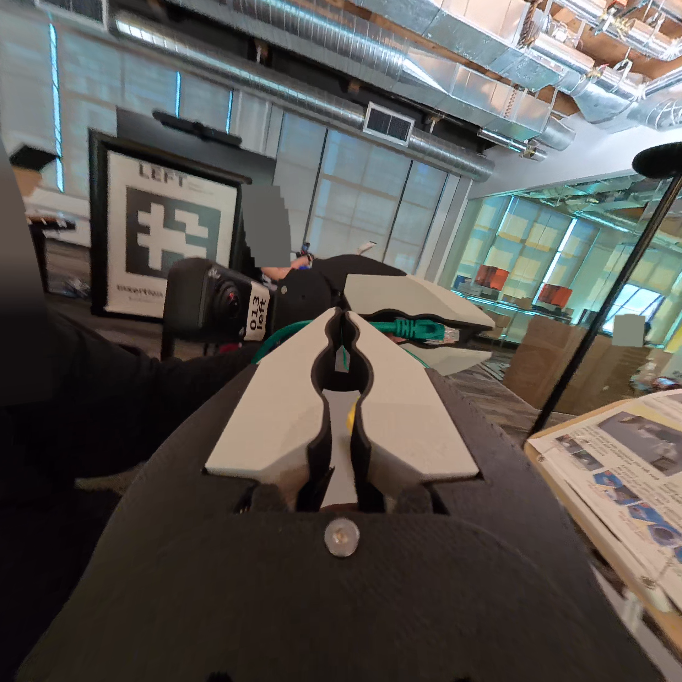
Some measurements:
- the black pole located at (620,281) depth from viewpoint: 1.5 metres
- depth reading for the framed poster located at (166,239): 0.5 metres
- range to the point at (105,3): 3.1 metres
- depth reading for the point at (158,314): 0.6 metres
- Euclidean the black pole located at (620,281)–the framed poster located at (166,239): 2.1 metres
